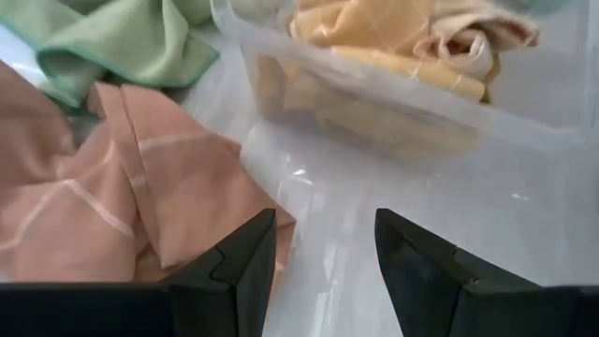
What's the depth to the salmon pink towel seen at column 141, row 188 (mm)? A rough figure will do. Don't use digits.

two hundred forty-three millimetres

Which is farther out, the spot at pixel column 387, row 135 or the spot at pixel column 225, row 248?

the spot at pixel column 387, row 135

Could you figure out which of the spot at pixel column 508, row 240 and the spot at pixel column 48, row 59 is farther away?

the spot at pixel column 508, row 240

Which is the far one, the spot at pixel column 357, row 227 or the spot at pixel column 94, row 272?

the spot at pixel column 357, row 227

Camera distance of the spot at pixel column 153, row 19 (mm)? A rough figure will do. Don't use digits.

three hundred four millimetres

